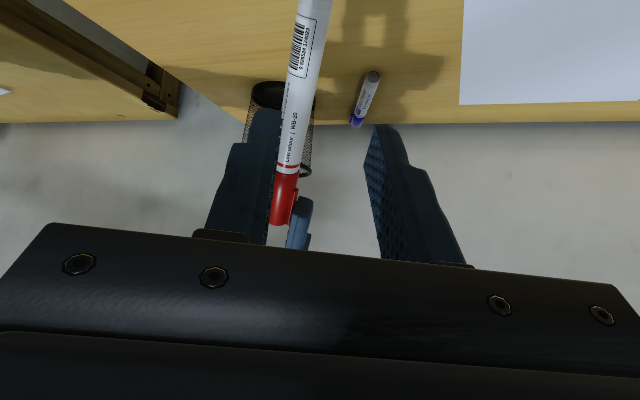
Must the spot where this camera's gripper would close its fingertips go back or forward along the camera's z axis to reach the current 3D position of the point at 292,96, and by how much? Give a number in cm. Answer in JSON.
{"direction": "forward", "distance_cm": 2.9}

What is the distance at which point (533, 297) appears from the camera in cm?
6.9

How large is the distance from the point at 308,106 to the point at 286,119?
0.043ft

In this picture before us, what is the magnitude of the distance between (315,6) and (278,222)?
0.403ft

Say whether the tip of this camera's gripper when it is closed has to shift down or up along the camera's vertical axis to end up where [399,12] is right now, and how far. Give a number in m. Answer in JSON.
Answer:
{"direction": "up", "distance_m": 0.122}

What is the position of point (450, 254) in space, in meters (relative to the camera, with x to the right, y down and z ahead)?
(0.033, 0.014, 0.093)

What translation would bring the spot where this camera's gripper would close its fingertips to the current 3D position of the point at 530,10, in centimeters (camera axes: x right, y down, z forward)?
(15.1, -11.3, 11.4)

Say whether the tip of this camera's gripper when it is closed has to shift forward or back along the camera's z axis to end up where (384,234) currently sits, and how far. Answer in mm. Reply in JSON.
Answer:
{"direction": "back", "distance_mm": 35}

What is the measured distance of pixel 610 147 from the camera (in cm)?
43.2

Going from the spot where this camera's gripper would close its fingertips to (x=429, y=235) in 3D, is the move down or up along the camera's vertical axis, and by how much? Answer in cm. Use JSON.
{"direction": "down", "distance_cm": 3.5}

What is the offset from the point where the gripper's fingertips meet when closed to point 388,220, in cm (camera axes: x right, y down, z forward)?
(1.9, 3.1, -3.9)

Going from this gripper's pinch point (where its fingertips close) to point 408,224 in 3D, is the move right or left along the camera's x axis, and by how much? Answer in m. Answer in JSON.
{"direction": "right", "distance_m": 0.022}

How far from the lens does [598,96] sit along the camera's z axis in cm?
37.4

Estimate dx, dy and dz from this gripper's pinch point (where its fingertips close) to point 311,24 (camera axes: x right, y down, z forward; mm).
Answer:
(-6, -52, 9)

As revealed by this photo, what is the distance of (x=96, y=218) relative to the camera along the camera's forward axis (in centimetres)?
70.2

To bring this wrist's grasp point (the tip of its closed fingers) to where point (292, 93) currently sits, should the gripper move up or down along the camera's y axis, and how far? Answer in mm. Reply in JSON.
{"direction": "up", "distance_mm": 27}

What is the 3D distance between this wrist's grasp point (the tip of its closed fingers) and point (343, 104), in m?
0.339

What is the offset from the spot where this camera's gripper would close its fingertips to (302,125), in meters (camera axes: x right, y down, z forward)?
(-0.011, -0.014, 0.039)

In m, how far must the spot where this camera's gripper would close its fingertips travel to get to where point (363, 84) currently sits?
0.266
